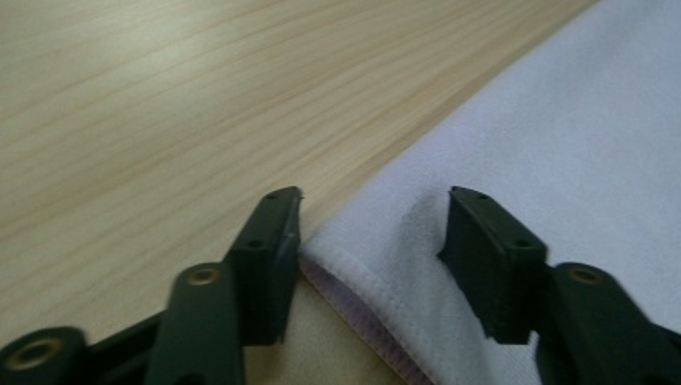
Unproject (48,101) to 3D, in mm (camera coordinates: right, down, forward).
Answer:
(-102, -32, 121)

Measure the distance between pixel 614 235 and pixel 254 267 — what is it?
11.9 cm

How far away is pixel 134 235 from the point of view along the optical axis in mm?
104

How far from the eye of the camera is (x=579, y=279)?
6.4 centimetres

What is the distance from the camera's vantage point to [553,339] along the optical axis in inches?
2.52

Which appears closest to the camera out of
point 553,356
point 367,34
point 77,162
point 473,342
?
point 553,356

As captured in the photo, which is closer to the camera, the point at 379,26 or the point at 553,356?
the point at 553,356

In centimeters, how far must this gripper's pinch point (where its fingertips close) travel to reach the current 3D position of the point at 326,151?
3.2

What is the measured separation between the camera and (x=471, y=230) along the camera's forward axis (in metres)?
0.08

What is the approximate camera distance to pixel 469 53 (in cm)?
17.3

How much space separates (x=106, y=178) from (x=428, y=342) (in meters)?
0.11

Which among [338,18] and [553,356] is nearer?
[553,356]

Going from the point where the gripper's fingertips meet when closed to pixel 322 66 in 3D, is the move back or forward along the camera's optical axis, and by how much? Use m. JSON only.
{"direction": "forward", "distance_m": 0.039}

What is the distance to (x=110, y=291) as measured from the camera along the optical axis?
0.10m

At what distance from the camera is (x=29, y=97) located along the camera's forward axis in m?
0.12

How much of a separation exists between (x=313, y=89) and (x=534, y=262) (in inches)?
4.19

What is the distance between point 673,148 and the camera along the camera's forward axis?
0.16 meters

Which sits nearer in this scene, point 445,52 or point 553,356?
point 553,356

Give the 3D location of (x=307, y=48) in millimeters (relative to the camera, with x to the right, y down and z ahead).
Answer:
(-14, -64, 155)

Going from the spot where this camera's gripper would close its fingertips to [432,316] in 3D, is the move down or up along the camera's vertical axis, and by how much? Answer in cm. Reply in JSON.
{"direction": "down", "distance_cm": 2.5}

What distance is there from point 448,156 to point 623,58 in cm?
14.6

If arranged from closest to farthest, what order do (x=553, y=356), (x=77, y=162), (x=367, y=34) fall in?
(x=553, y=356)
(x=77, y=162)
(x=367, y=34)

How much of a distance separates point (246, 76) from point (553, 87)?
141mm

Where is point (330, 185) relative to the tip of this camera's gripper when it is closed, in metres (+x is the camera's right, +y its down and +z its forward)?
(-0.014, -0.009, 0.010)

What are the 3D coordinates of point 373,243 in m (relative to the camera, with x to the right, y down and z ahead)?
(0.009, 0.014, 0.093)

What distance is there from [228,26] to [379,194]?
0.359ft

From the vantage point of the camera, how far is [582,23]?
0.19 meters
